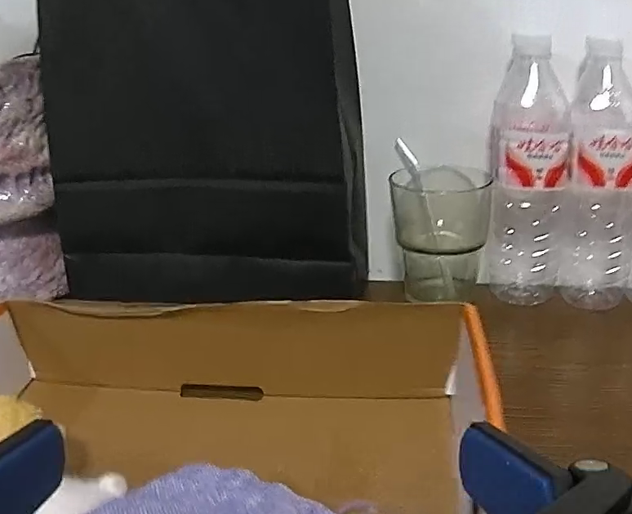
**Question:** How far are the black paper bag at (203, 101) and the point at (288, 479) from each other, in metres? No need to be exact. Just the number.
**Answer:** 0.27

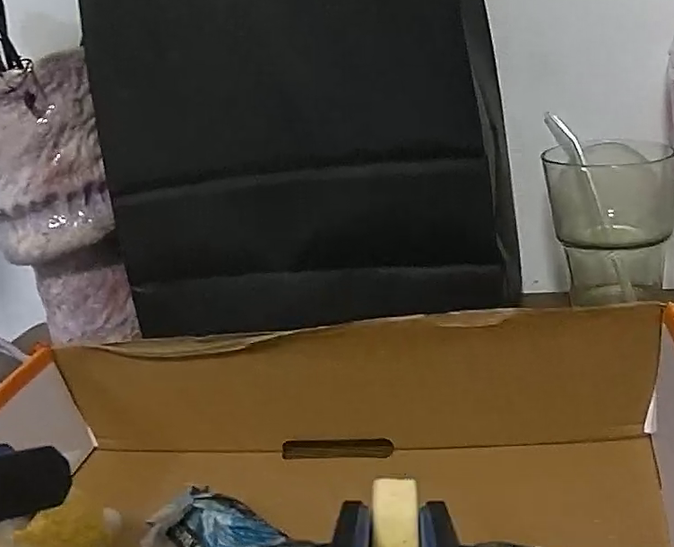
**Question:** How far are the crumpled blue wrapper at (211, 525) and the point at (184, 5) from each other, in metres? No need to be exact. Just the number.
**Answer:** 0.30

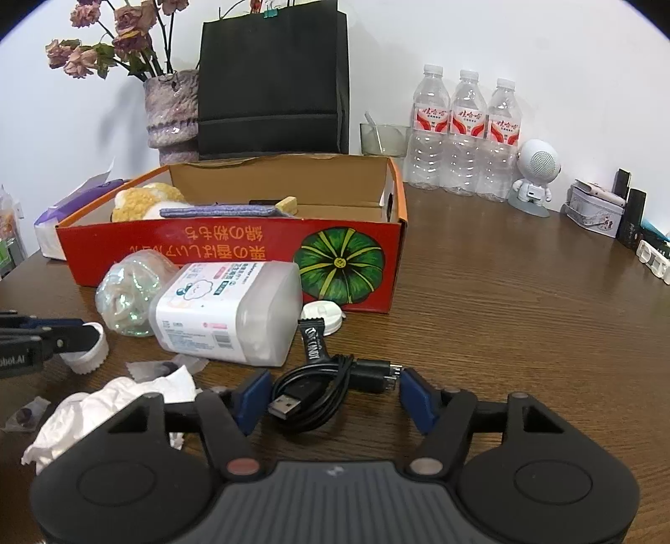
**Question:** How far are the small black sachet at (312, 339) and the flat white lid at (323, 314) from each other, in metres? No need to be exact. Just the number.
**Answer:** 0.03

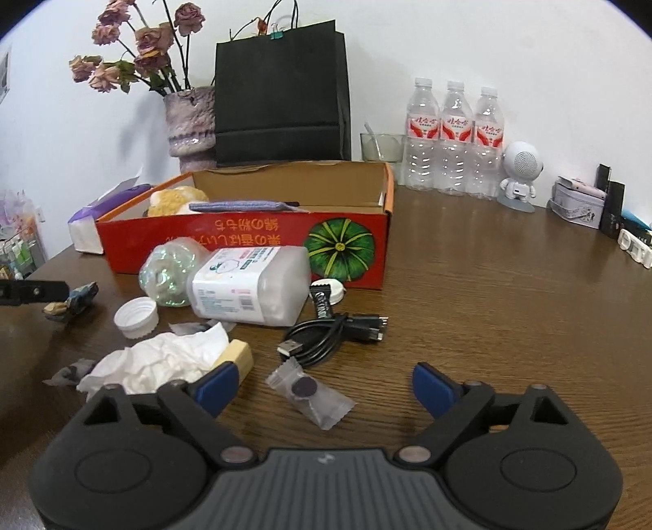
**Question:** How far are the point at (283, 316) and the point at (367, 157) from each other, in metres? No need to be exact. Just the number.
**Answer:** 0.43

